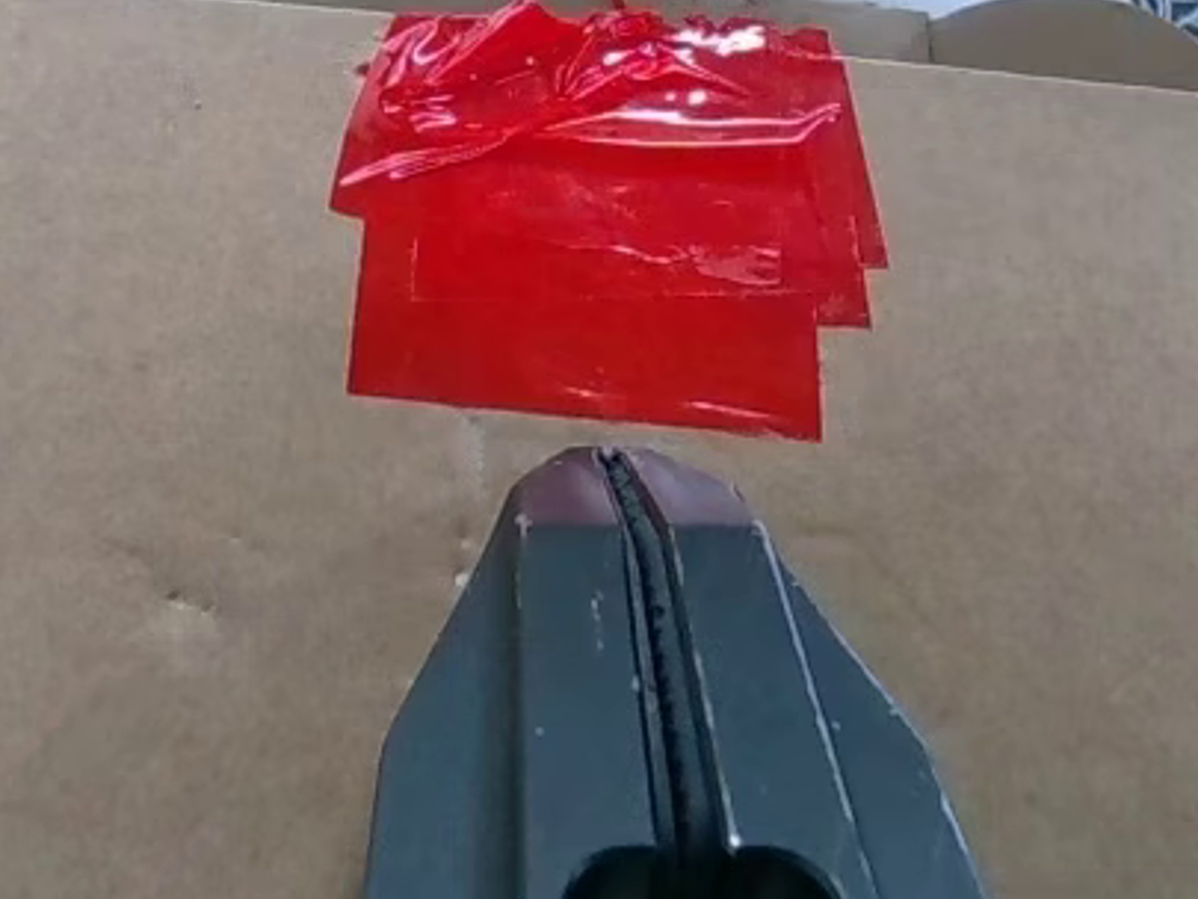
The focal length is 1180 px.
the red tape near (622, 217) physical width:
6 cm
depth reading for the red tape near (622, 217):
12 cm
